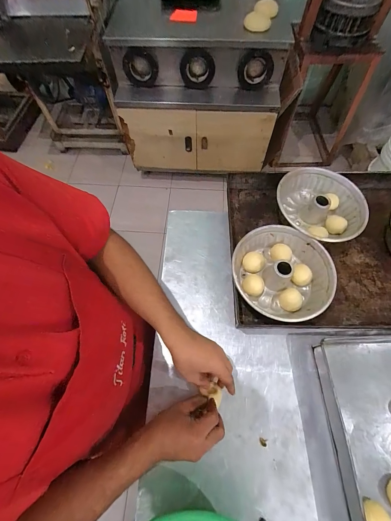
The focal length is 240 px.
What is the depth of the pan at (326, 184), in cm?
62.4
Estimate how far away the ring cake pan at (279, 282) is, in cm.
55.2
